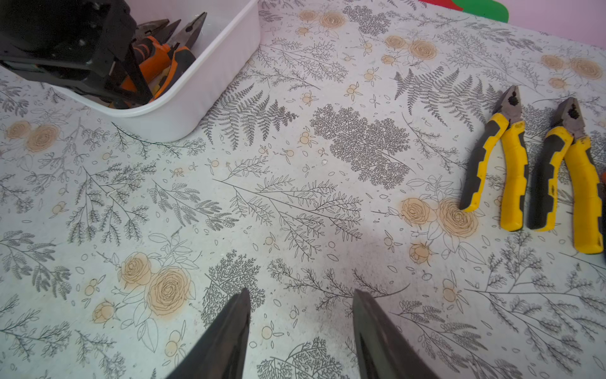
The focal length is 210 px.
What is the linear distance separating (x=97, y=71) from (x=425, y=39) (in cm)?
40.7

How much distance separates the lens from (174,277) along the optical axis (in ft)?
0.66

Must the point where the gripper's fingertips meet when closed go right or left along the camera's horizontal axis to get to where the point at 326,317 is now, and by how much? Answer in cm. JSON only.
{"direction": "right", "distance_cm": 2.4}

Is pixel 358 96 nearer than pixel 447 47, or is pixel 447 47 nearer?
pixel 358 96

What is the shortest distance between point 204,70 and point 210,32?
14.6cm

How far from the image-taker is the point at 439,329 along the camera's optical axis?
18.0cm

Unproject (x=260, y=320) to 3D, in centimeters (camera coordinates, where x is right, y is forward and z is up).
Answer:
(-3.3, 18.6, -11.0)

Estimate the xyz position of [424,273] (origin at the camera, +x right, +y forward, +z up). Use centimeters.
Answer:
(11.8, 19.7, -7.6)

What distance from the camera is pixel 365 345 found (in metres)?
0.09

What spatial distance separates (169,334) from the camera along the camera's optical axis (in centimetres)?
18.4

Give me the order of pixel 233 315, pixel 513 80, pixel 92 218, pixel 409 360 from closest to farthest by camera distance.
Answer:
pixel 409 360 < pixel 233 315 < pixel 92 218 < pixel 513 80

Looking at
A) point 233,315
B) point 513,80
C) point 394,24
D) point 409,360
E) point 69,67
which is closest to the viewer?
point 409,360

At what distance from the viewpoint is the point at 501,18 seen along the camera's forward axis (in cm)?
34.7

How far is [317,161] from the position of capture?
0.807 ft

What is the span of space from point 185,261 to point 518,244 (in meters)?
0.32

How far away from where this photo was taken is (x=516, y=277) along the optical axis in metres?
0.19

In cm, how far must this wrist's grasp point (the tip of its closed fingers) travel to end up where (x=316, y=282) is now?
10.8

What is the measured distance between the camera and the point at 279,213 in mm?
223

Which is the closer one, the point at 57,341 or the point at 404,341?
the point at 404,341

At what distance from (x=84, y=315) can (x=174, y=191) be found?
125 mm

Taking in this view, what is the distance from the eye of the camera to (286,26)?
343mm

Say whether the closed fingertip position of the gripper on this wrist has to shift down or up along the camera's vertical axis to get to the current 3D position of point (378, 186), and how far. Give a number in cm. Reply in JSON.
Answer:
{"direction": "up", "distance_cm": 5.0}

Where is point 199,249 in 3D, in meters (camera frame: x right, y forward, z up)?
(-0.098, 0.211, -0.059)

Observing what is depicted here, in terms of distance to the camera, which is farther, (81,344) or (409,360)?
(81,344)

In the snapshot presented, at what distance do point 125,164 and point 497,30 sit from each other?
0.56m

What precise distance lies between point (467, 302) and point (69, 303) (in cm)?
36.0

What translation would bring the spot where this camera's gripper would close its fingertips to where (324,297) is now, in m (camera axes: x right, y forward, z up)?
(0.023, 0.096, -0.043)
